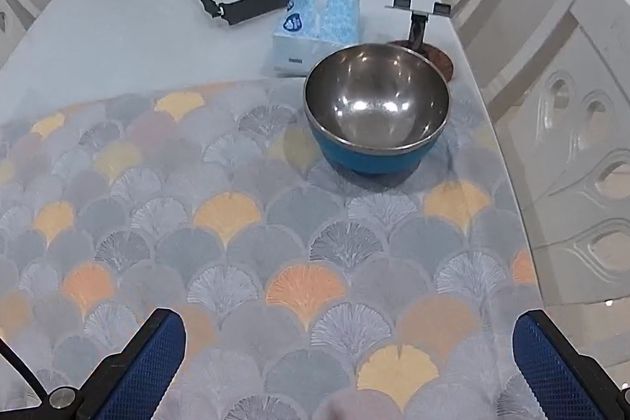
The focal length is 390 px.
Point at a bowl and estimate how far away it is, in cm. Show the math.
Position in the image: (378, 103)
Opposite edges: (305, 109), (449, 109)
Apparent span = 449 - 305 = 144 px
Physical span ≈ 11.5 cm
Distance = focal length · physical span / apparent span = 390 · 11.5 / 144 = 31.1 cm
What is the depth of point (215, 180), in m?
0.331
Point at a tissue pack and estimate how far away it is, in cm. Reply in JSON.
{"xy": [318, 24], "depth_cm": 37.6}
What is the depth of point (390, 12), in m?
0.487
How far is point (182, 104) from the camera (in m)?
0.375
